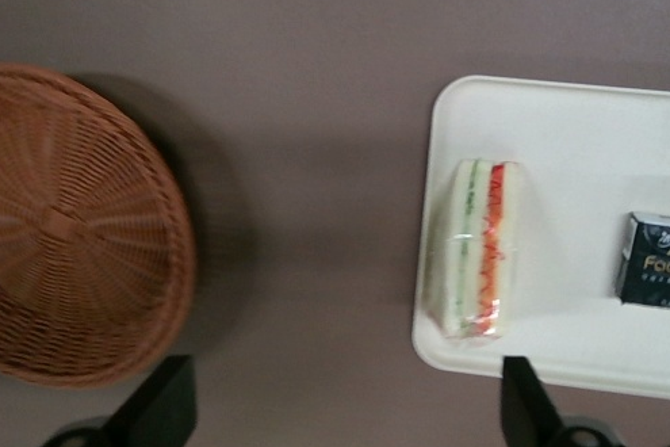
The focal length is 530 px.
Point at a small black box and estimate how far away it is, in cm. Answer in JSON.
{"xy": [661, 244], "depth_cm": 41.0}
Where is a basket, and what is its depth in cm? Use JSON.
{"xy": [80, 262], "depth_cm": 49.3}
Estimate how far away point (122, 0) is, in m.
0.443
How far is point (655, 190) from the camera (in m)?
0.429
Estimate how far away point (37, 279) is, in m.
0.504
